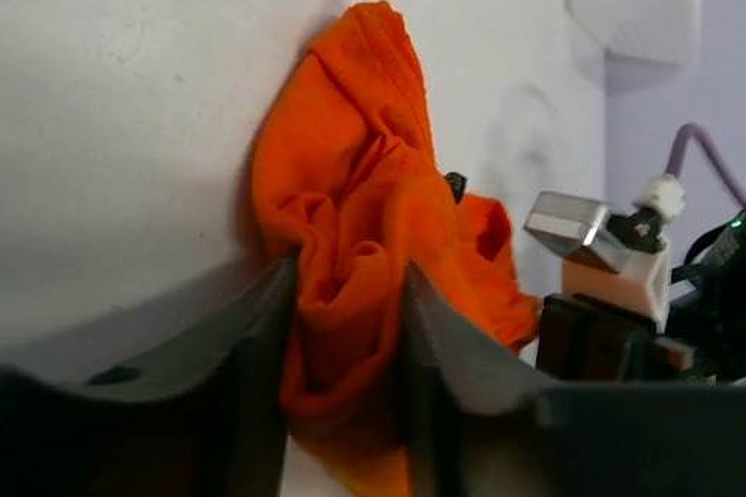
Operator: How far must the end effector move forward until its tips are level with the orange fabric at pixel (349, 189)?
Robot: 0.033 m
